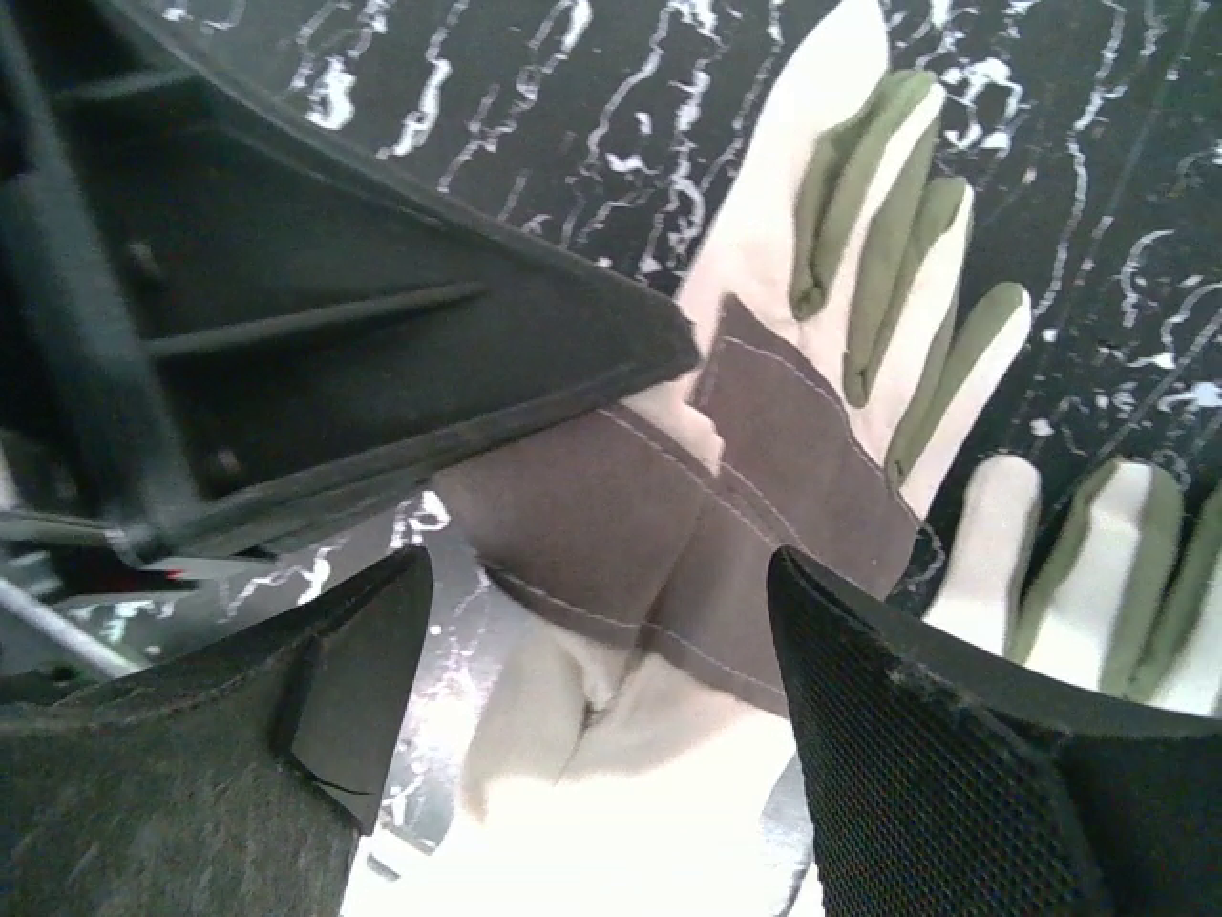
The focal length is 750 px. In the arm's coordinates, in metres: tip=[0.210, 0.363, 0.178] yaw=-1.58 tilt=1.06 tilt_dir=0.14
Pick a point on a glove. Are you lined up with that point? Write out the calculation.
Glove: pixel (1117, 616)
Where the gripper would land if it went straight down: (599, 565)
Error right in the image ≈ 0.143 m
Error up in the image ≈ -0.012 m
Image right, in the arm's axes = (cos(yaw), sin(yaw)) = (cos(-1.58), sin(-1.58)) = (-0.009, -1.000)
Image up, in the arm's axes = (-sin(yaw), cos(yaw)) = (1.000, -0.009)
Move = error right * image right + error up * image up = 0.143 * (-0.009, -1.000) + (-0.012) * (1.000, -0.009) = (-0.013, -0.143) m
New position = tip + move = (0.210, 0.363) + (-0.013, -0.143) = (0.197, 0.220) m
Distance to move = sqrt((-0.013)^2 + (-0.143)^2) = 0.144 m
Lined up (within 0.02 m)? 0.144 >= 0.02, so no
